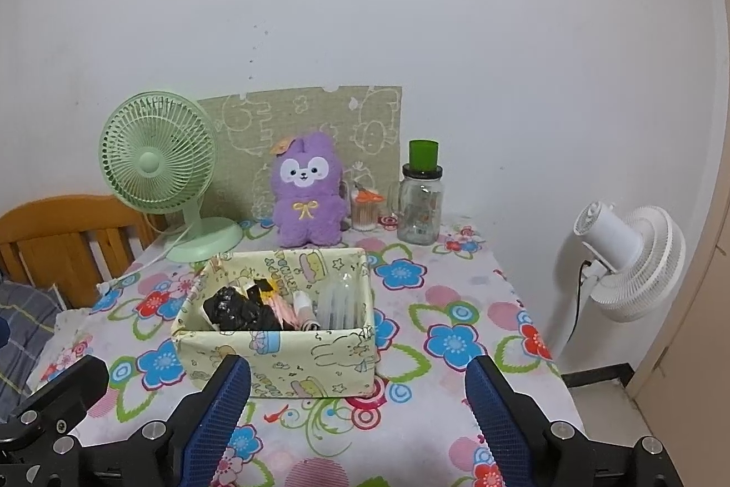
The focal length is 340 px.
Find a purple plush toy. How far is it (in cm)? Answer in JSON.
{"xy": [305, 179], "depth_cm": 60.3}
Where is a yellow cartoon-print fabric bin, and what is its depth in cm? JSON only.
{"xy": [293, 364], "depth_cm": 30.4}
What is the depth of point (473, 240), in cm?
64.4
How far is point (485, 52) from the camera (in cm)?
55.5
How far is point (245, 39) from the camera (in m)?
0.543
